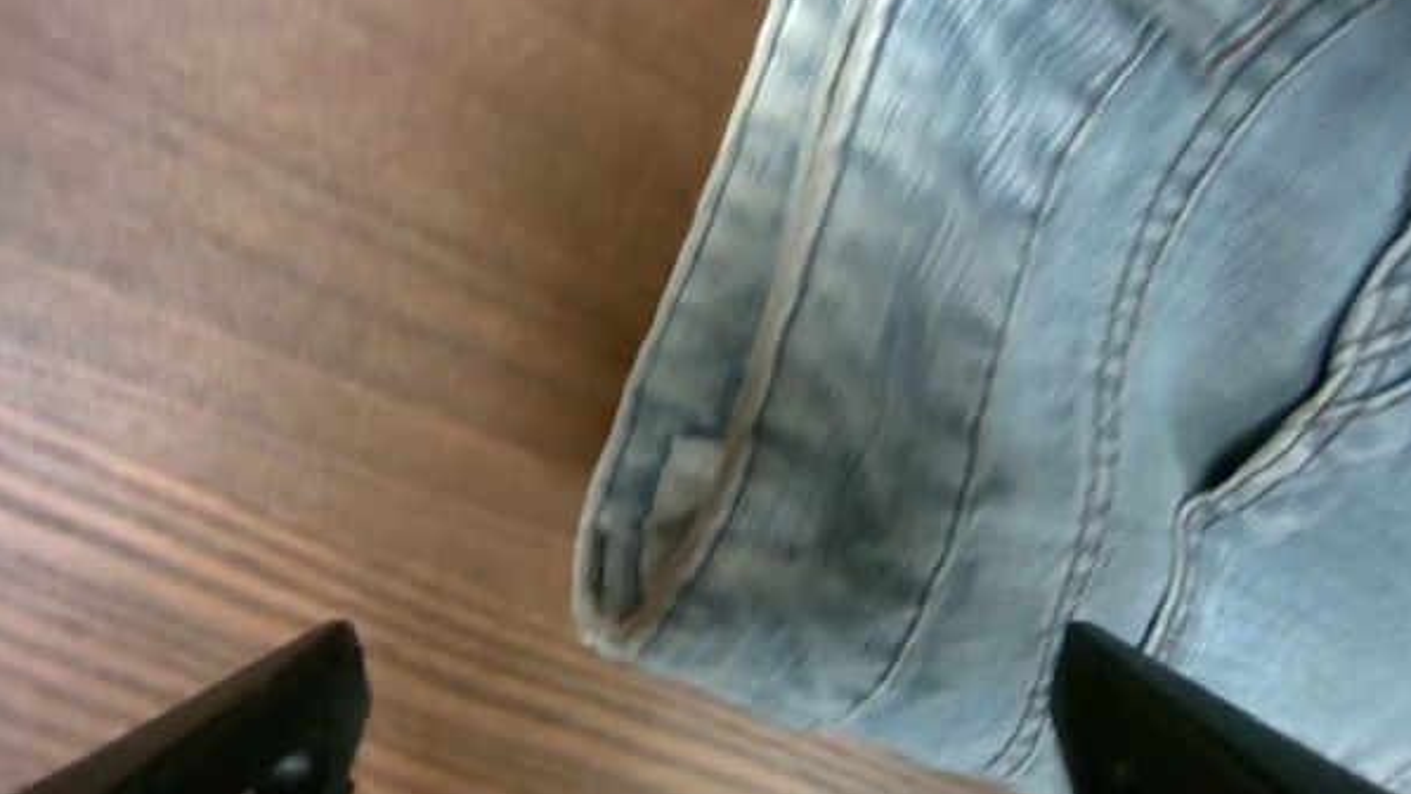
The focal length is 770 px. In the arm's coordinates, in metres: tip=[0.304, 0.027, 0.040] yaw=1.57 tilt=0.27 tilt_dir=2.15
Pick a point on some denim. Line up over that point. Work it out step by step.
Denim: at (1048, 388)
Going straight down, the gripper lands at: (647, 485)
Offset right in the picture ≈ 0.080 m
Offset up in the picture ≈ 0.016 m
Picture right, in the arm's axes = (cos(yaw), sin(yaw)) = (cos(1.57), sin(1.57)) = (0.001, 1.000)
Picture up, in the arm's axes = (-sin(yaw), cos(yaw)) = (-1.000, 0.001)
Move = offset right × picture right + offset up × picture up = 0.080 × (0.001, 1.000) + 0.016 × (-1.000, 0.001) = (-0.016, 0.080) m
Goal = tip + move = (0.304, 0.027) + (-0.016, 0.080) = (0.288, 0.107) m
Length of the move = √((-0.016)² + 0.080²) = 0.082 m
Already lined up (within 0.02 m)? 0.082 ≥ 0.02, so no
